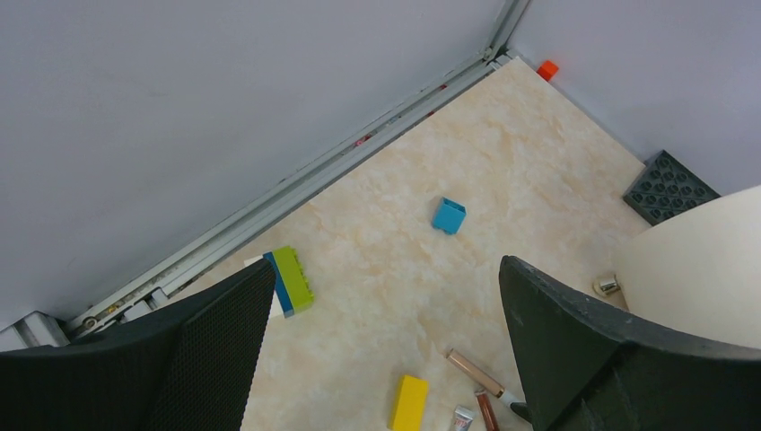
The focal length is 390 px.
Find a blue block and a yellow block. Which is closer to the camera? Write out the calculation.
Blue block: pixel (450, 211), depth: about 45.7 cm
Yellow block: pixel (413, 408), depth: about 36.4 cm
Depths: 36.4 < 45.7
Closer: yellow block
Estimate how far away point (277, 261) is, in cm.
39.1
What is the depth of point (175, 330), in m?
0.080
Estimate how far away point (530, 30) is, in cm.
63.6
